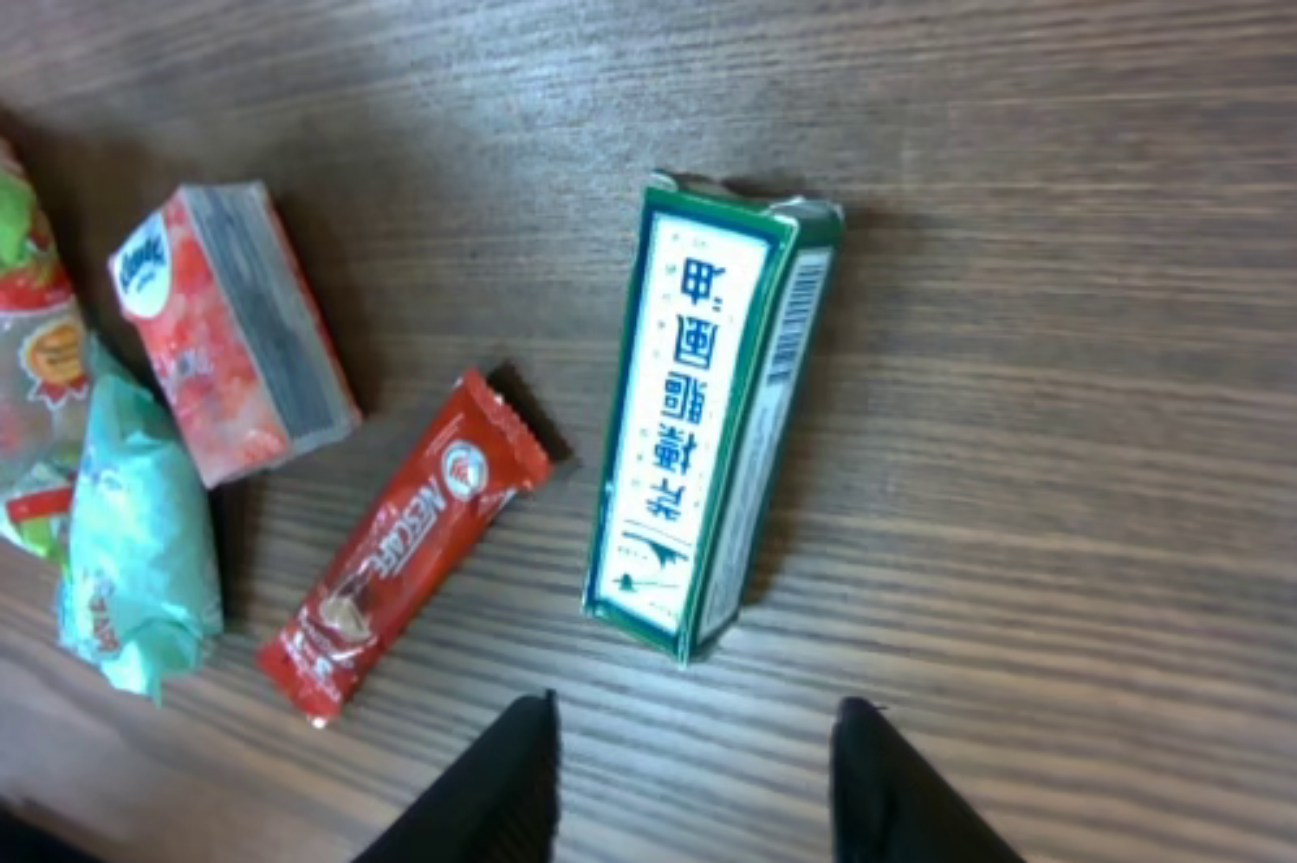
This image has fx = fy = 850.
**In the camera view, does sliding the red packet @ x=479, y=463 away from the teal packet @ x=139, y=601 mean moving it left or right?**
Right

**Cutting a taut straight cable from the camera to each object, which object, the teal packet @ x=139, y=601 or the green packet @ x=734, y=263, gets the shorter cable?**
The green packet

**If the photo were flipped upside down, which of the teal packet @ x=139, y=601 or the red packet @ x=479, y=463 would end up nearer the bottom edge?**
The red packet

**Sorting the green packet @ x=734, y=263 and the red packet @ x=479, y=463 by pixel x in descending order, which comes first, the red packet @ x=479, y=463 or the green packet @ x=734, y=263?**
The green packet

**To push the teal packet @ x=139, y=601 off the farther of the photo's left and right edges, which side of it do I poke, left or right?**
Left

